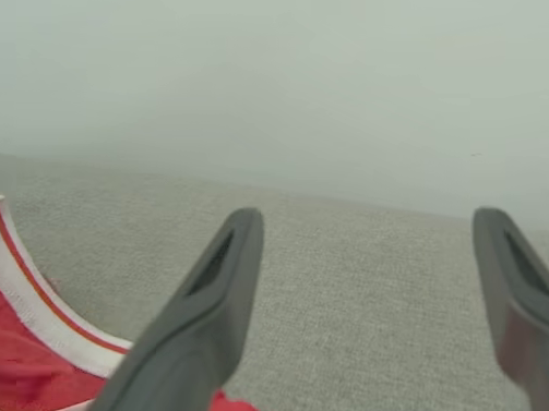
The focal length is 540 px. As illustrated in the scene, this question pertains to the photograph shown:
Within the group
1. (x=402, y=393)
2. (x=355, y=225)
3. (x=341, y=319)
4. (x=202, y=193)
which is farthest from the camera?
(x=202, y=193)

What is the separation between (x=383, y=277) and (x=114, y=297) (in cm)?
17.3

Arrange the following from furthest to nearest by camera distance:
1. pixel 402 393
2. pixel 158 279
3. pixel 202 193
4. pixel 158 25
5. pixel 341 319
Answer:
pixel 158 25 > pixel 202 193 > pixel 158 279 > pixel 341 319 > pixel 402 393

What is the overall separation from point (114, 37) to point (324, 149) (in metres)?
0.303

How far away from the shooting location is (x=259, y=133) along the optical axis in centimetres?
69.2

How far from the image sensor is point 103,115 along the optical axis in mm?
777

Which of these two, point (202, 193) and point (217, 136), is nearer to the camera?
point (202, 193)

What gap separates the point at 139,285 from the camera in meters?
0.363

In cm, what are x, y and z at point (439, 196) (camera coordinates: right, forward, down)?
(20.1, 63.3, -1.1)

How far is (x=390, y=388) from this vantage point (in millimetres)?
273

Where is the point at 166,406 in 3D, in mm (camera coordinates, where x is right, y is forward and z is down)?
(-14, 74, 27)

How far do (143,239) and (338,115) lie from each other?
30.8 cm

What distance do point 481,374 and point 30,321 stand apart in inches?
9.49

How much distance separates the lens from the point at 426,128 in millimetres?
598

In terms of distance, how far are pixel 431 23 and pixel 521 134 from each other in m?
0.158

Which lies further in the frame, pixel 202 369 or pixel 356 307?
pixel 356 307

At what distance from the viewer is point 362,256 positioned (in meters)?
0.380

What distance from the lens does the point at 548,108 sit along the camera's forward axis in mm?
532

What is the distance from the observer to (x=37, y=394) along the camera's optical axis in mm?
272

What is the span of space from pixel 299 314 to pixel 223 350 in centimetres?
24.4

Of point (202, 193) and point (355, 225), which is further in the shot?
point (202, 193)

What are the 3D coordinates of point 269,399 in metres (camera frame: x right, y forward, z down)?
(-0.002, 0.275, 0.098)

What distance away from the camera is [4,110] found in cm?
84.9
